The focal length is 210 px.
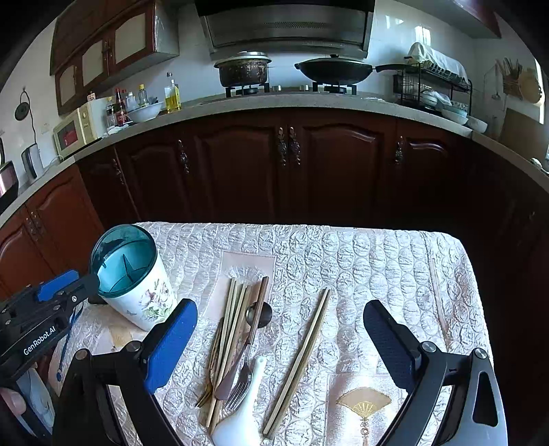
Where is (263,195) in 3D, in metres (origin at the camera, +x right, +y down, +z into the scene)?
(-0.053, -0.199, 0.853)

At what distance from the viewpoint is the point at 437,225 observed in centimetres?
83.6

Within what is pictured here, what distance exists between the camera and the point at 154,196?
2.894ft

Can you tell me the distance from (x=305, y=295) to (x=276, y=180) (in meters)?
0.582

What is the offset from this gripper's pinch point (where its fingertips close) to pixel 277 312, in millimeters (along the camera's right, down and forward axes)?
(0, 69, 181)

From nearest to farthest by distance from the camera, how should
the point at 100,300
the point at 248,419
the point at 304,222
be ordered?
the point at 248,419 < the point at 100,300 < the point at 304,222

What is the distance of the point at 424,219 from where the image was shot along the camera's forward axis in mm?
829

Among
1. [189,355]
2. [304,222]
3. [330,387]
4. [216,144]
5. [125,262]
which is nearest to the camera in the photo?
[330,387]

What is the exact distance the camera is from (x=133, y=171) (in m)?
0.792

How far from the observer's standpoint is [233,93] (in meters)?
0.812

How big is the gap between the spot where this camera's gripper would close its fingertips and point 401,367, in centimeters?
8.3

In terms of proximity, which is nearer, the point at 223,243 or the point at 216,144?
the point at 223,243

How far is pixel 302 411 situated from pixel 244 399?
7.4 cm

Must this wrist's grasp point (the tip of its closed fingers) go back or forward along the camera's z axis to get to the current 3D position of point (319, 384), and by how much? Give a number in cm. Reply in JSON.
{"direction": "forward", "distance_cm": 9.1}

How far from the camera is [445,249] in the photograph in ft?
1.043

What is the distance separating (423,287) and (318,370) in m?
0.227

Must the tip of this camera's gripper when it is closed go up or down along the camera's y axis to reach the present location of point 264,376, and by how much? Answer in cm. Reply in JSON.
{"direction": "down", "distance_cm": 13.6}

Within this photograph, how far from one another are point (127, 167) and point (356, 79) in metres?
1.123

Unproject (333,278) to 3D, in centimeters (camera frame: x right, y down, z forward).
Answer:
(9.4, 5.8, 33.9)

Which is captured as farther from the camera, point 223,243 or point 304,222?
point 304,222

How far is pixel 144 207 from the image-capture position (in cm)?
92.8

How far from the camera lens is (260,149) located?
72.6 cm

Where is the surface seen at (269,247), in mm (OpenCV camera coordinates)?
(-13, 6, 371)

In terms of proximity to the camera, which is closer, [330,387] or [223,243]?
[330,387]

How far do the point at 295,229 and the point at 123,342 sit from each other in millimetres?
371

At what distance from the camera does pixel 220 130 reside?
680mm

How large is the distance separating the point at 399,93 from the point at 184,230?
1.363m
